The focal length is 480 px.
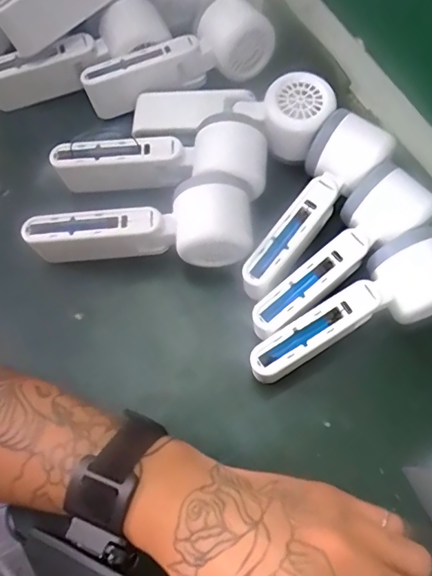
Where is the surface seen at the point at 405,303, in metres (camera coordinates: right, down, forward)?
(0.134, 0.011, 0.332)

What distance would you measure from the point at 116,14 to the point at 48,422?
1.093 ft

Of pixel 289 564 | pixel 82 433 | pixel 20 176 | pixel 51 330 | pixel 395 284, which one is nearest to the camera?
pixel 289 564

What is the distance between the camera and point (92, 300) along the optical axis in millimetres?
383

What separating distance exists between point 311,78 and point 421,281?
187mm

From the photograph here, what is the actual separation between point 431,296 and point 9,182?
0.346 meters

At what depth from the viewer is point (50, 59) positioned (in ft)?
1.329

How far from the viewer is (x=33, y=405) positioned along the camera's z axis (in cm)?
29.3

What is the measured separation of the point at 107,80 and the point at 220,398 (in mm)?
274

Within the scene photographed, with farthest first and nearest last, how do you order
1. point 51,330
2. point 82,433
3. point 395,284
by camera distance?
point 51,330
point 395,284
point 82,433

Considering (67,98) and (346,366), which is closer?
(346,366)

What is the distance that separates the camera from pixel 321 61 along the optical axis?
0.448 meters

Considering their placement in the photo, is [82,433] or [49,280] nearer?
[82,433]

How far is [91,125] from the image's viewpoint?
435 mm

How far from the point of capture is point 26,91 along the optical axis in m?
0.430

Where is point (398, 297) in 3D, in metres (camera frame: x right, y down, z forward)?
(0.130, 0.007, 0.335)

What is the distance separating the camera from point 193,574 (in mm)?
239

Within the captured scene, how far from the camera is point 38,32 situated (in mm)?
427

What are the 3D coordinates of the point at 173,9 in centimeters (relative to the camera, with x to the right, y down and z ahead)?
(-3.7, -25.1, 44.0)

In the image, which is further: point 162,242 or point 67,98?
point 67,98

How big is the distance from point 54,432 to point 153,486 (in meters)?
0.067

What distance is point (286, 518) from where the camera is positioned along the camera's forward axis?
0.791ft

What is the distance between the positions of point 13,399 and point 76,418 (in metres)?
0.041
